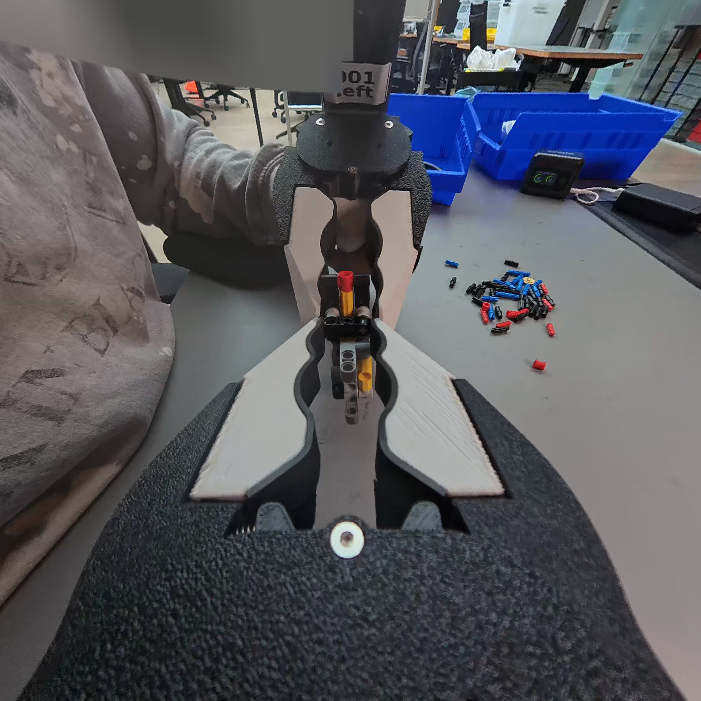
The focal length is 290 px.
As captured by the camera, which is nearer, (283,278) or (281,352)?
(281,352)

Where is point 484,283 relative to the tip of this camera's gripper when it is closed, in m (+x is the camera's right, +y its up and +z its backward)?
(0.149, 0.060, -0.175)

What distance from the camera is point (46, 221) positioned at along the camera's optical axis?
0.539 ft

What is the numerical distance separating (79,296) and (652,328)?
471 mm

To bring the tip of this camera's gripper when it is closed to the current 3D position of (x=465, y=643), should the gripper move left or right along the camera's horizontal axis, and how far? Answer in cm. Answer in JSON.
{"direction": "right", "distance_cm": 1.6}

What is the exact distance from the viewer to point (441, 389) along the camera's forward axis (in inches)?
3.59

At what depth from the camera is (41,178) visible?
166mm

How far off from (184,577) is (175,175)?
368 millimetres

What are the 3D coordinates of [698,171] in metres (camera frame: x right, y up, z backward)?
(3.263, 1.684, -2.760)

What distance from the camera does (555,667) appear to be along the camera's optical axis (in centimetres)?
3.9

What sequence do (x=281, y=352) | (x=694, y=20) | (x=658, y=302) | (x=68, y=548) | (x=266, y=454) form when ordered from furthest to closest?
(x=694, y=20) → (x=658, y=302) → (x=68, y=548) → (x=281, y=352) → (x=266, y=454)

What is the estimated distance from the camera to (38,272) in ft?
0.52

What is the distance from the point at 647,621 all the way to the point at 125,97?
19.67 inches

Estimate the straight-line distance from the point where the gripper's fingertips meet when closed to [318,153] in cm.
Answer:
11.2

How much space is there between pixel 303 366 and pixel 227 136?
4.25 metres

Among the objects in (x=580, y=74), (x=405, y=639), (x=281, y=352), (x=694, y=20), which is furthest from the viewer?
(x=694, y=20)

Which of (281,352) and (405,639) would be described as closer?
(405,639)

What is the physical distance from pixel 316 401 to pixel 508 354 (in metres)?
0.17

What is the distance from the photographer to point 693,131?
3.40 m

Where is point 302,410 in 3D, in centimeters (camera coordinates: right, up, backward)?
(-1.4, -1.7, -8.4)

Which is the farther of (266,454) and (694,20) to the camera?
(694,20)

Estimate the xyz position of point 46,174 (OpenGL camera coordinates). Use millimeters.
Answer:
(-175, 102, -169)

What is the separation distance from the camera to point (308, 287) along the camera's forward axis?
16.1 centimetres

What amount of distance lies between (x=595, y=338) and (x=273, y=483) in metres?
0.33

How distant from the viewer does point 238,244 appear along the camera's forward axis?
1.138 feet

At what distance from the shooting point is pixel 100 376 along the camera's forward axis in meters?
0.18

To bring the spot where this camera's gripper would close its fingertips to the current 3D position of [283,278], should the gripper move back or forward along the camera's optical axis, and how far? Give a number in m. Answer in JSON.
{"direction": "forward", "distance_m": 0.179}
